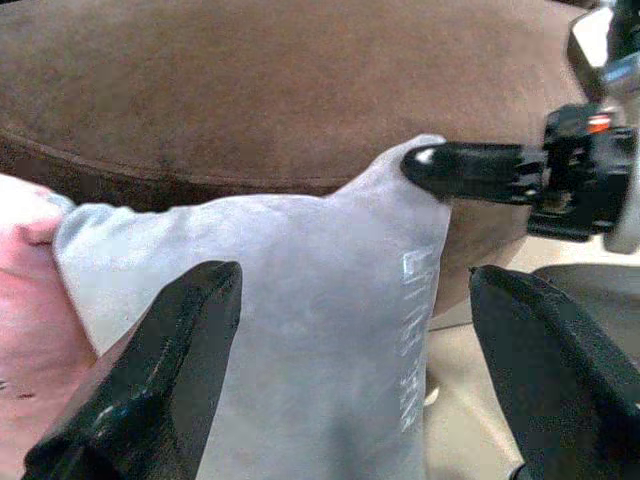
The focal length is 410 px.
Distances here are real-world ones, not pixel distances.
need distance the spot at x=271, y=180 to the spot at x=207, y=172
4.5 cm.
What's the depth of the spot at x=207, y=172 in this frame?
28.2 cm.
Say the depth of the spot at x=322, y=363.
25.0 cm.
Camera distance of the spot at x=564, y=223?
19.6 cm.
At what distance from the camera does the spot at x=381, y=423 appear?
29.0 cm.
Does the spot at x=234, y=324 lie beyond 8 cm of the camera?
Yes.
